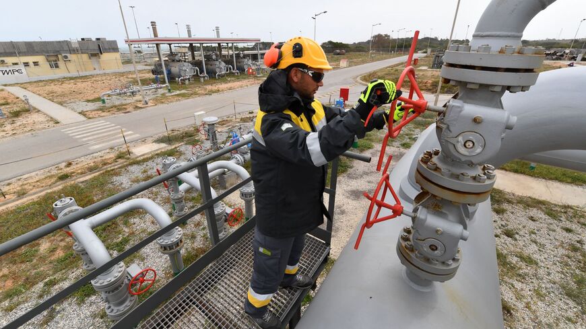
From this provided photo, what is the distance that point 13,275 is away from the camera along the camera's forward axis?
476 cm

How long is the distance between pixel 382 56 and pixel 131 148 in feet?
211

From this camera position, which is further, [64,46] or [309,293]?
[64,46]

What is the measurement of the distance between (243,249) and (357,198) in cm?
394

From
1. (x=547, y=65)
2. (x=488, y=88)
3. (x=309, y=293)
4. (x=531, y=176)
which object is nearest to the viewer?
(x=488, y=88)

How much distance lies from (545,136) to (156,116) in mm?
16299

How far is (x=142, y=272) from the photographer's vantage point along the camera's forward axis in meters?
3.58

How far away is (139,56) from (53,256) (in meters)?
73.5

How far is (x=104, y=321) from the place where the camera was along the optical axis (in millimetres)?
3846

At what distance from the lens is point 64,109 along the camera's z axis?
17344mm

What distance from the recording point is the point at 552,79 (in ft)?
8.35

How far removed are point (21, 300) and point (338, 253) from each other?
5156 millimetres

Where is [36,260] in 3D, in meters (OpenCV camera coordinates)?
(-4.80, 1.80, 5.06)

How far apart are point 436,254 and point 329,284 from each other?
794 mm

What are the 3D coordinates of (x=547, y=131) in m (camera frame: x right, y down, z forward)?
(2.40, -0.31, 2.54)

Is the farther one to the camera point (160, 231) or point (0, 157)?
point (0, 157)

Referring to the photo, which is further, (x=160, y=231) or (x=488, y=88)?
(x=160, y=231)

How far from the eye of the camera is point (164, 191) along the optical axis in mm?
7078

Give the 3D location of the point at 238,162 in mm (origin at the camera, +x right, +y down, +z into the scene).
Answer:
(-1283, -48, 6398)

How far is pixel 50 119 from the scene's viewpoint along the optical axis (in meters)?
15.2

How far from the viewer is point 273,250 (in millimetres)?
2291

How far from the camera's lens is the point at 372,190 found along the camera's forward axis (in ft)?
22.8

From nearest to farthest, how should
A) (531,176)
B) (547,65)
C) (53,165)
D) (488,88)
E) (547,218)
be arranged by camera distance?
(488,88), (547,218), (531,176), (53,165), (547,65)
